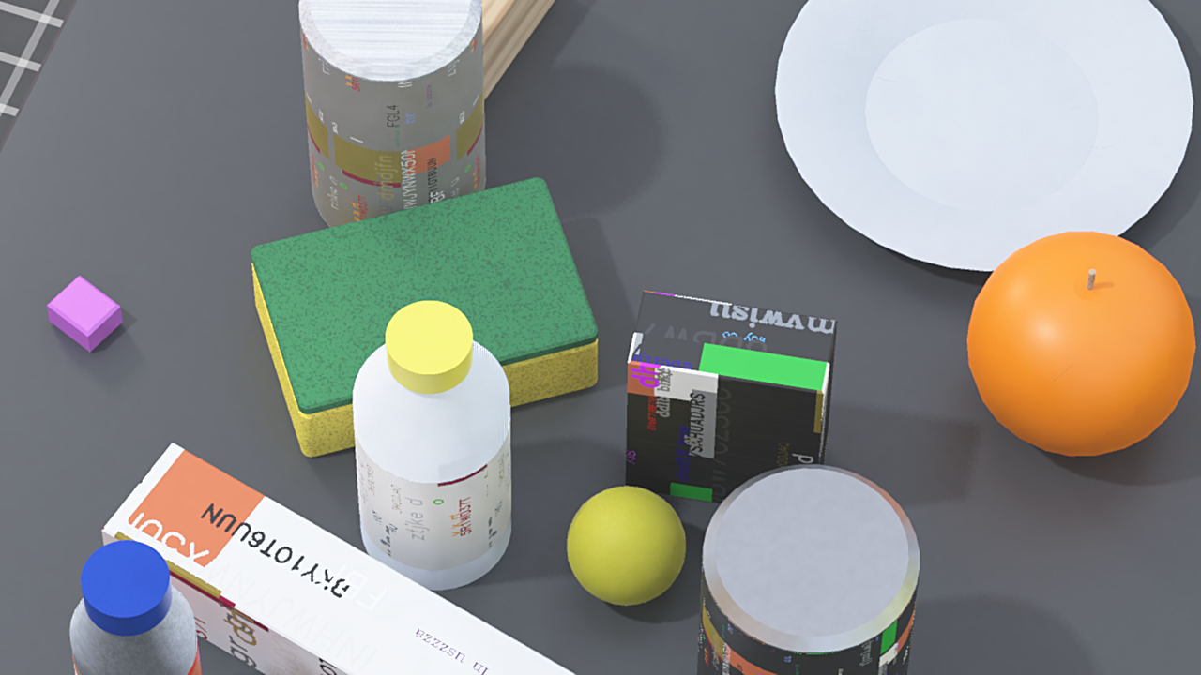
### Tell me if the ball seen at [626, 546] is nearer to the camera than 400cm. (Y/N)
Y

### Estimate the true distance between the ball seen at [626, 546] and the bottle seen at [433, 450].
9cm

### Say the depth of the plate seen at [983, 119].
201cm

### In this picture, how far from the camera is the bottle seen at [433, 450]?
183cm

### Depth reading at the point at [54, 621]?
190cm

